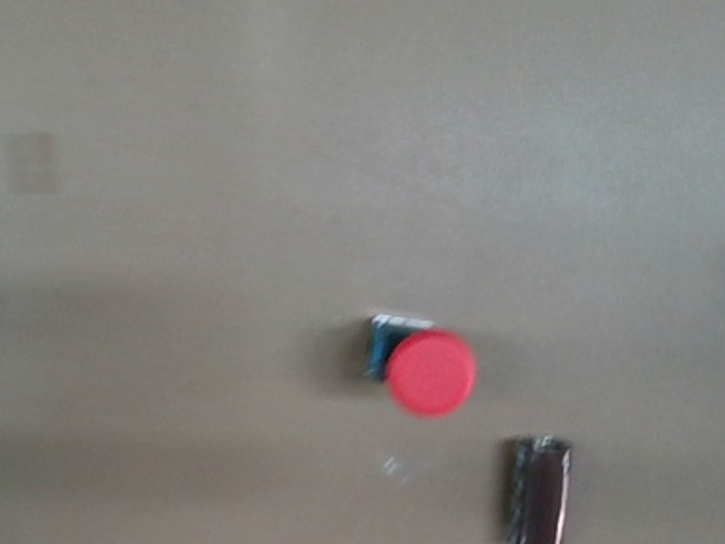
- gripper aperture needed for the red button at pixel (432, 364)?
1. 2.8 centimeters
2. 3.9 centimeters
- 2.
- Guess how far the red button at pixel (432, 364) is from the lens.
1. 31.5 centimeters
2. 19.0 centimeters
- 1.
